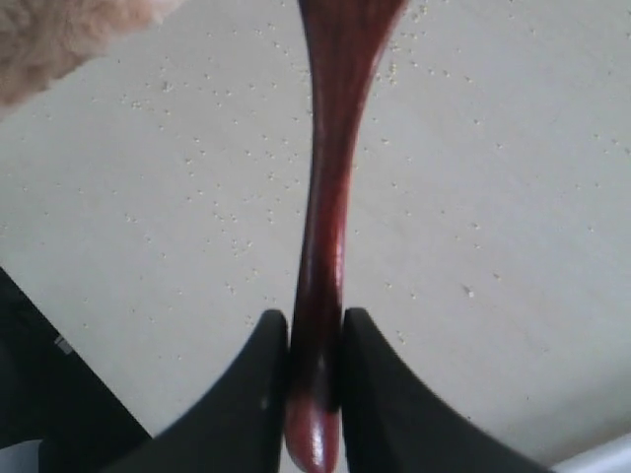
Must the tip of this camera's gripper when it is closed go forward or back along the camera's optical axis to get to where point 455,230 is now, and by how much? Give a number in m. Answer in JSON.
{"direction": "forward", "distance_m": 0.157}

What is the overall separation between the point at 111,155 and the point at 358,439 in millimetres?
313

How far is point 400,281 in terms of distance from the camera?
11.48 inches

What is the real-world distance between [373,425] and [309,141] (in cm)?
23.9

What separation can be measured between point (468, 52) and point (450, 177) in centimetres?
6.8

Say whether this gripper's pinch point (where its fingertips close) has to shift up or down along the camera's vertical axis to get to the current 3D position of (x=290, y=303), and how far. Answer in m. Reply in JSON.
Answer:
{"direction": "down", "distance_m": 0.025}

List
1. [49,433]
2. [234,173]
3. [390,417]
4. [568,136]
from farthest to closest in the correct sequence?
[49,433] → [234,173] → [568,136] → [390,417]

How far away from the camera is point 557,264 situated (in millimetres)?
263

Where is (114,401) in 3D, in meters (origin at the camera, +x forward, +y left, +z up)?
(0.374, 0.151, -0.142)

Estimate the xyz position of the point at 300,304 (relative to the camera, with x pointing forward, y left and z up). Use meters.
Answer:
(0.105, 0.003, -0.019)

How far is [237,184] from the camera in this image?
1.044 feet

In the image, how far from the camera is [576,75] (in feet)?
0.817

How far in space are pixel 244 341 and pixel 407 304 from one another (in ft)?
0.378

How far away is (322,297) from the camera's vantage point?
0.103 m

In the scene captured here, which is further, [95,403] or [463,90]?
[95,403]

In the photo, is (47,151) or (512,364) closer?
(512,364)

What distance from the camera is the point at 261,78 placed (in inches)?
11.96

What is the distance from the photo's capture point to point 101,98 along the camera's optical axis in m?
0.343

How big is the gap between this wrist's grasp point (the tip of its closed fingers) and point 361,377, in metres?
0.036

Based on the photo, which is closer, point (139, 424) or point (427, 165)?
point (427, 165)

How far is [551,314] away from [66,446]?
37.6 centimetres

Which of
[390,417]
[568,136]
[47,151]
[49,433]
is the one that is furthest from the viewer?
[49,433]

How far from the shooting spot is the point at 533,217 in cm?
26.4

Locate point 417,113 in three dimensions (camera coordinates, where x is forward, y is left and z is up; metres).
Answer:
(0.276, -0.059, 0.058)

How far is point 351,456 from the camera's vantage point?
9.3cm

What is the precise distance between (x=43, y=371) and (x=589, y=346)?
1.280 feet

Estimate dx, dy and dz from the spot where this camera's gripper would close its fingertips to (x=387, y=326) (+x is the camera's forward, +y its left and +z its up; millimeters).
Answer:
(177, -47, -36)
